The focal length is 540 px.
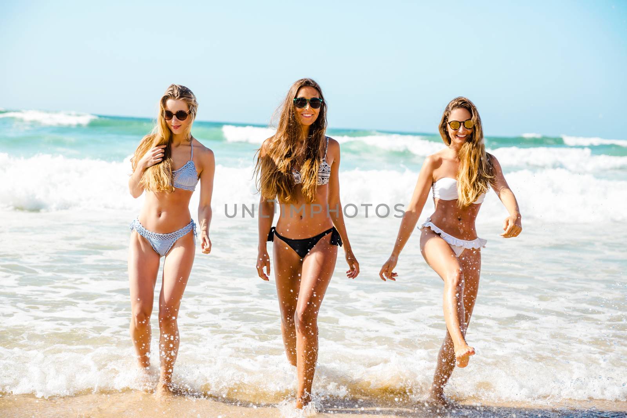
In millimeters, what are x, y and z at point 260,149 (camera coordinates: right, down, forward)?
(-416, -467, 4191)

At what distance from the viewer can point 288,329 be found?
4.10 meters

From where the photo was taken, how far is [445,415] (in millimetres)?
3898

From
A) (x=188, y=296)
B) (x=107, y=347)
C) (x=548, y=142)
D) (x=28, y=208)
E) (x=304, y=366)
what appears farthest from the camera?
(x=548, y=142)

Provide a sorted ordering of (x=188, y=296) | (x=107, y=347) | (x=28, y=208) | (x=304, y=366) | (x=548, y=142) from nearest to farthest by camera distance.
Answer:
(x=304, y=366)
(x=107, y=347)
(x=188, y=296)
(x=28, y=208)
(x=548, y=142)

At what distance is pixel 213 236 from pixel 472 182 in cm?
613

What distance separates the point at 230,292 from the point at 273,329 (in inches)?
46.2

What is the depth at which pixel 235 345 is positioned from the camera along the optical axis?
16.4 ft

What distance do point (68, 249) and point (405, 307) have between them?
491 centimetres

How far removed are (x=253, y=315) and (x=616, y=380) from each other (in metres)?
3.47

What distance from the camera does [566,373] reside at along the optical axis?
182 inches

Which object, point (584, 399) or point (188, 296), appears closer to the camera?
point (584, 399)

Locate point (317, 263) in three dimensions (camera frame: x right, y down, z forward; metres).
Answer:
(0.03, 0.38, 3.74)

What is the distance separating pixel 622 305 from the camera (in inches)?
253

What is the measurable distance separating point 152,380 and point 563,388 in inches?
129

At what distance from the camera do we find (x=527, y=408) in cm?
407

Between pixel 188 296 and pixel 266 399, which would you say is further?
pixel 188 296

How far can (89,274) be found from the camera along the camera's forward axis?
22.3 ft

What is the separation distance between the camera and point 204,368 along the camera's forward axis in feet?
14.5

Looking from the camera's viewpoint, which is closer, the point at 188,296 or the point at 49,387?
the point at 49,387

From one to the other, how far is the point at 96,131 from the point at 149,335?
74.1ft

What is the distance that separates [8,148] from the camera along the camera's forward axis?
18.9 metres

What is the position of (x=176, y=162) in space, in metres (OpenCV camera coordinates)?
(-1.04, -0.35, 4.09)
